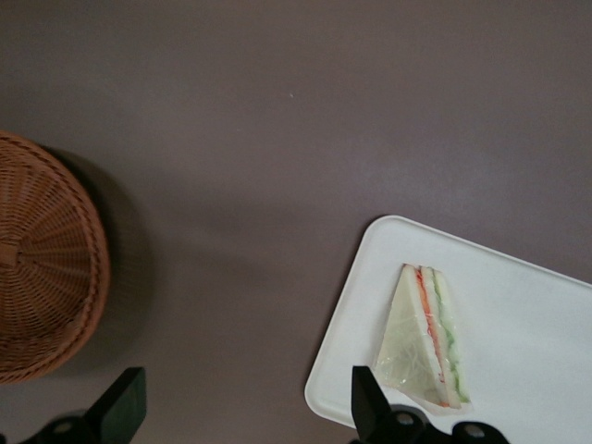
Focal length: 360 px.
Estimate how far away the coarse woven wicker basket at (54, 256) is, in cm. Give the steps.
True size ≈ 23.7 cm
Edges: (55, 158), (55, 368)
Size in pixels = 368 − 158 = 210 px
Depth = focal length × true size / size in pixels = 360 × 23.7 / 210 = 40.6 cm
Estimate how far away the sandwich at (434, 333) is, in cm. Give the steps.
True size ≈ 13.3 cm
Edges: (417, 399), (447, 287)
Size in pixels = √((447 − 417)² + (399 − 287)²) = 116 px
Depth = focal length × true size / size in pixels = 360 × 13.3 / 116 = 41.3 cm
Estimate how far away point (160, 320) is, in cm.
45.1
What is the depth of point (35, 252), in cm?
42.8
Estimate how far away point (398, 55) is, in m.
0.40
